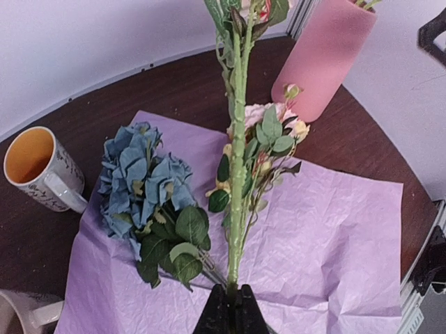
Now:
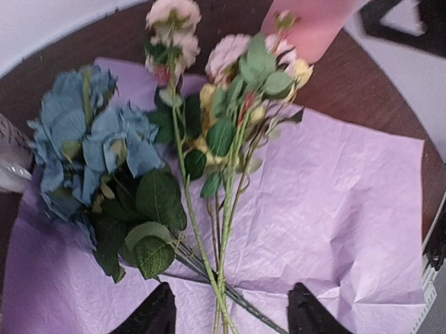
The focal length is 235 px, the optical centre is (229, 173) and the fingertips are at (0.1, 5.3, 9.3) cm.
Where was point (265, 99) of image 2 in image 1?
[272, 156]
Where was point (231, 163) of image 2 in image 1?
[245, 203]
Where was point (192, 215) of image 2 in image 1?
[214, 241]
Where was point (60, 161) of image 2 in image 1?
[128, 193]
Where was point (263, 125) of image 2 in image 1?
[269, 174]
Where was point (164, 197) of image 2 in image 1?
[195, 226]
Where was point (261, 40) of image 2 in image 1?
[273, 112]
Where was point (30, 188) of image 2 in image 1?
[88, 210]
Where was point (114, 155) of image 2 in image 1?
[166, 193]
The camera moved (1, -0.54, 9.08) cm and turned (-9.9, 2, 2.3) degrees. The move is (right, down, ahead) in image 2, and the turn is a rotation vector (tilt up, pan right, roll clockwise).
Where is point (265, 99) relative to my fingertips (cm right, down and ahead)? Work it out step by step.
Same point in image 1: (272, 156)
Lens distortion: too large to triangulate
Depth by eye ~ 27.1 cm
Right of the camera ~ 4.4 cm
Down from the camera ~ -8.9 cm
From the fingertips = (right, down, depth) - fingertips = (4.4, -8.9, 27.1) - (0.1, 5.3, 9.3) = (4.3, -14.2, 17.8) cm
Between the fingers? no
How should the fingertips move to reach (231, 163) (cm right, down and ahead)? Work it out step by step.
Same point in image 1: (245, 203)
Lens distortion: small
Corrected for the turn = (245, 203) rotated by (9.9, -2, -2.3) degrees = (237, 162)
Parallax in x = 237 - 231 = 6 px, too small to triangulate
Depth by eye ~ 23.9 cm
Right of the camera = (x - centre x) * depth / focal length = (231 - 229) * 23.9 / 235 = 0.2 cm
Down from the camera = (y - centre y) * depth / focal length = (163 - 173) * 23.9 / 235 = -1.0 cm
From the fingertips = (right, down, depth) - fingertips = (0.2, -1.0, 23.9) - (0.1, 5.3, 9.3) = (0.1, -6.3, 14.6) cm
Between the fingers? no
